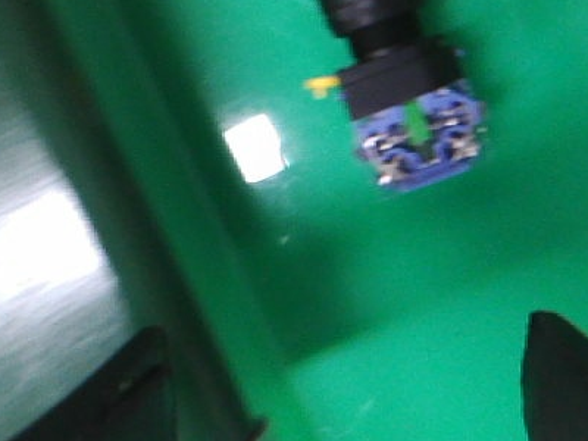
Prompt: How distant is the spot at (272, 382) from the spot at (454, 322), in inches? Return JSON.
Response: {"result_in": 2.3}

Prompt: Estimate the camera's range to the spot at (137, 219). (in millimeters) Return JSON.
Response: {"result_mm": 178}

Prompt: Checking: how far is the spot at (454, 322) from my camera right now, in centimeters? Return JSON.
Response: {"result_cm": 21.8}

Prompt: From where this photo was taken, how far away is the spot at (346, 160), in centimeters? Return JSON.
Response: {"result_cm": 21.1}

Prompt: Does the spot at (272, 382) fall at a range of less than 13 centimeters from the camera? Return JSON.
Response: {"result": false}

